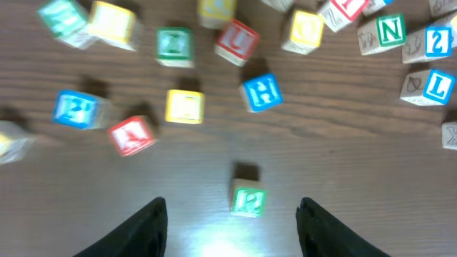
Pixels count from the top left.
Rotate the picture 270 degrees clockwise. Does the yellow block near (307, 29) end up below or above the cube near (184, 101)?
Answer:
Above.
Scrolling through this picture from its upper end, which of the cube near (184, 101) or the yellow block near (307, 29) do you come across first?
Answer:
The yellow block.
In a mirrored copy of the camera image, which side of the cube near (184, 101) would the yellow block near (307, 29) appear on: right or left?
Answer:
Left.
